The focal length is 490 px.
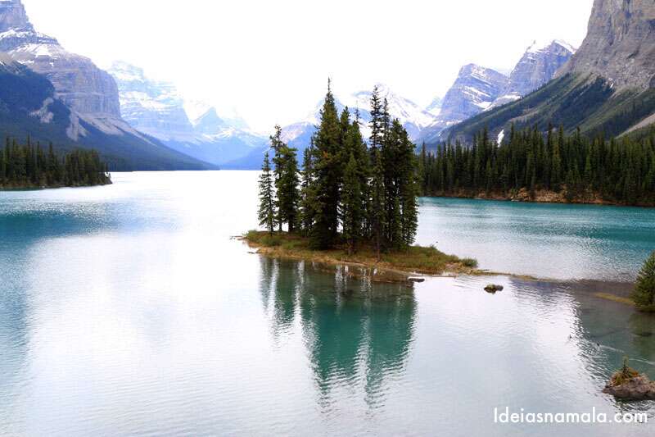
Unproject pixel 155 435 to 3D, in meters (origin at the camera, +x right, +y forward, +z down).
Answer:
(-8.62, 24.70, 10.90)

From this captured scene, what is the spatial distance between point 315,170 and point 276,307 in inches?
1102

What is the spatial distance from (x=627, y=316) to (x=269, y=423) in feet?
111

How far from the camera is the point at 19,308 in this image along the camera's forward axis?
148 feet

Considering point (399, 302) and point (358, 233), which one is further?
point (358, 233)

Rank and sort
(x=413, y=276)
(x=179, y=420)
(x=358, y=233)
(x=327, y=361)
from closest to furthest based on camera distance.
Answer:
(x=179, y=420)
(x=327, y=361)
(x=413, y=276)
(x=358, y=233)

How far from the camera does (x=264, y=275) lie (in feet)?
201

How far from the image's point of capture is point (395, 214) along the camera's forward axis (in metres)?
68.3

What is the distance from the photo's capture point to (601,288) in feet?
176

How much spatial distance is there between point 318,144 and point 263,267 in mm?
20967

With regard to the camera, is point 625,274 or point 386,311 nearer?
point 386,311

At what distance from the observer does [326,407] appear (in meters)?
28.5

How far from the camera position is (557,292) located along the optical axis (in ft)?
171

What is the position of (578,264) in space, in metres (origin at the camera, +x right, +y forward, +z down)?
(33.96, 66.56, 6.21)

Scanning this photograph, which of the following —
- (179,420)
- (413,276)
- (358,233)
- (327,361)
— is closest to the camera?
(179,420)

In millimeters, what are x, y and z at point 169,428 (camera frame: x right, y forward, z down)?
(-8169, 25359, 10807)

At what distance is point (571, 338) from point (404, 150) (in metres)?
36.0

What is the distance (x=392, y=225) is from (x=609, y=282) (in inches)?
1064

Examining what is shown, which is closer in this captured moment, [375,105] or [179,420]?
[179,420]

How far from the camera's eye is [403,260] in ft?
215

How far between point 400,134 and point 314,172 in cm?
1347

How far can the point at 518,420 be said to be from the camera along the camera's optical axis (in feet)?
88.3

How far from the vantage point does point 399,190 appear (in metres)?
70.1
